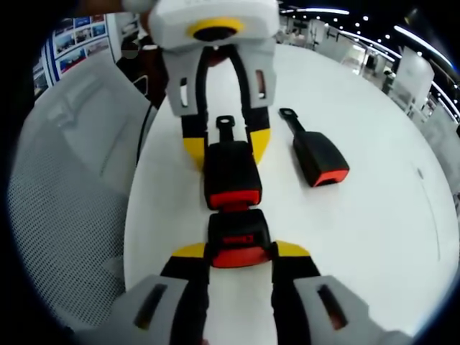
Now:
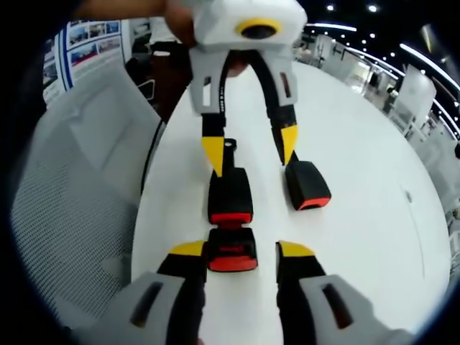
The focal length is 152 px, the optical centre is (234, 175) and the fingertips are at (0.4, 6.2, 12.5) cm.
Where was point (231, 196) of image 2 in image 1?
[233, 175]
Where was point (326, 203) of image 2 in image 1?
[344, 176]
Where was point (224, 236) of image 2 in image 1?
[227, 226]
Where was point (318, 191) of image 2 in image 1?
[334, 163]
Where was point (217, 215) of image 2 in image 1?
[218, 195]
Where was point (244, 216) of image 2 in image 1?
[252, 194]
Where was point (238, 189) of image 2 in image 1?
[241, 164]
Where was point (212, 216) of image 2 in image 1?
[212, 199]
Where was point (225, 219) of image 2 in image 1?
[228, 200]
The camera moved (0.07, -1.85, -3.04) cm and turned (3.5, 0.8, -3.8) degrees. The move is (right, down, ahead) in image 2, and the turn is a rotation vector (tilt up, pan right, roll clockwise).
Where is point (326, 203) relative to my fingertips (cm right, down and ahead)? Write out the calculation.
Match in image 1: (344, 176)
Lens distortion: too large to triangulate
Depth by eye ≈ 17.6 cm
Right of the camera ≈ 12.4 cm
Down from the camera ≈ 3.7 cm
Offset = (right, down, depth) - fingertips = (12.4, 3.7, 17.6) - (0.4, 6.2, 12.5) = (12.0, -2.5, 5.1) cm
Between the fingers? no
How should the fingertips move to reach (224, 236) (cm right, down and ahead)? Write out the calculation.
Match in image 1: (227, 226)
Lens distortion: small
Without the rotation = (227, 226) rotated by (-3.5, -0.8, 3.8) degrees = (221, 236)
Shift in x = 221 - 224 = -3 px, too small to triangulate
Depth by eye ≈ 14.0 cm
Right of the camera ≈ -1.0 cm
Down from the camera ≈ 6.0 cm
Offset = (right, down, depth) - fingertips = (-1.0, 6.0, 14.0) - (0.4, 6.2, 12.5) = (-1.4, -0.2, 1.5) cm
Between the fingers? maybe
